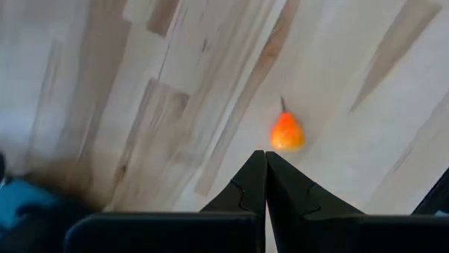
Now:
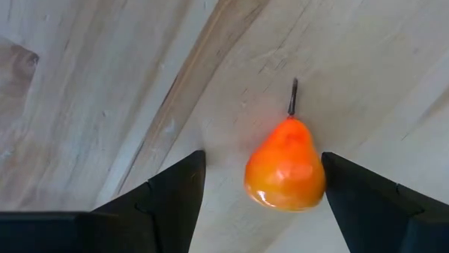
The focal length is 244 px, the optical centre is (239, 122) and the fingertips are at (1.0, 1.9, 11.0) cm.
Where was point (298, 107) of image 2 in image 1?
[287, 107]
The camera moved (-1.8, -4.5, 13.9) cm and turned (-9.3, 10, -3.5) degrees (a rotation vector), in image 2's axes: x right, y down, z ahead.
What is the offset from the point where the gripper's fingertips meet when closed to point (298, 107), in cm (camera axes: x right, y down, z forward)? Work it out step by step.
In image 1: (287, 107)
Lens distortion: small
Corrected for the turn = (287, 107) rotated by (9.3, -10, 3.5) degrees = (246, 69)
Disparity in x = 246 - 298 = -52 px
Pixels from centre = 246 - 239 = 7 px
Depth = (focal length * move right - pixels from centre * move ahead) / disparity = (244 * (-1.8) - 7 * 13.9) / (-52) = (-439.2 - 97.3) / (-52) = -536.5 / (-52) = 10.3 cm
Right of the camera = (x - centre x) * depth / focal length = (298 - 239) * 10.3 / 244 = 2.5 cm
Down from the camera = (y - centre y) * depth / focal length = (107 - 122) * 10.3 / 244 = -0.6 cm
Offset = (right, down, depth) - fingertips = (2.5, -0.6, 10.3) - (1.0, 1.9, 11.0) = (1.5, -2.5, -0.7) cm
If I closed now, would that point be between the fingertips? no
